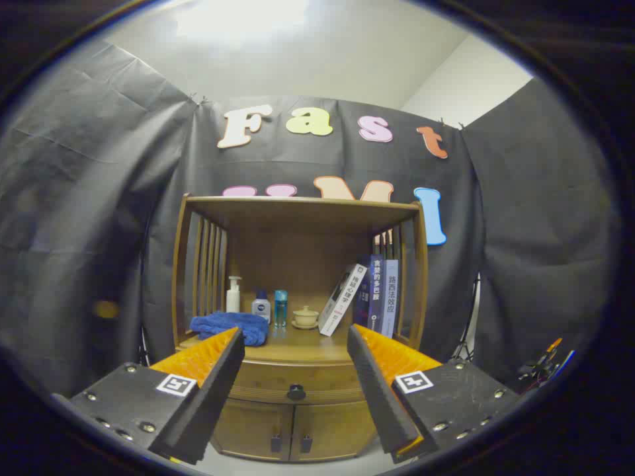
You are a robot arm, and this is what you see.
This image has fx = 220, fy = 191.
Looking through the camera, the white pump bottle located at <233, 295> is about 0.62 m away.
Along the camera's viewing axis, the small white bottle located at <261, 307> is 0.64 m out.
Between the blue towel located at <227, 322> and the small lidded cup located at <305, 317>, the greater distance from the camera belongs to the small lidded cup.
The distance from the camera to the wooden cabinet located at <296, 370> comes out to 0.36 m.
Of the point at <401, 369> and the point at <247, 203>, the shallower in depth is the point at <401, 369>.
Relative to the camera, the point at <372, 123> sits at a depth of 1.07 m.
Looking through the camera, the point at <141, 225> is about 0.64 m away.
